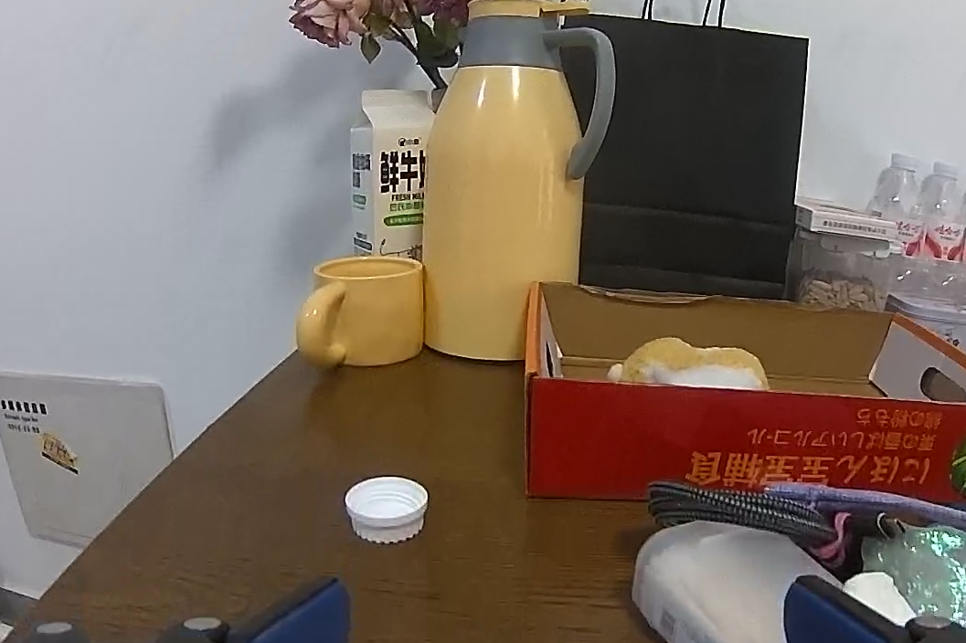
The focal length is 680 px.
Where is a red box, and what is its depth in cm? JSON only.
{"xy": [775, 445], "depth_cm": 35.9}
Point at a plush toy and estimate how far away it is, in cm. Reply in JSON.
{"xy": [695, 362], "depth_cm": 44.0}
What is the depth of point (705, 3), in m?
0.674
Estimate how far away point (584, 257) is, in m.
0.686
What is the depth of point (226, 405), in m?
0.885
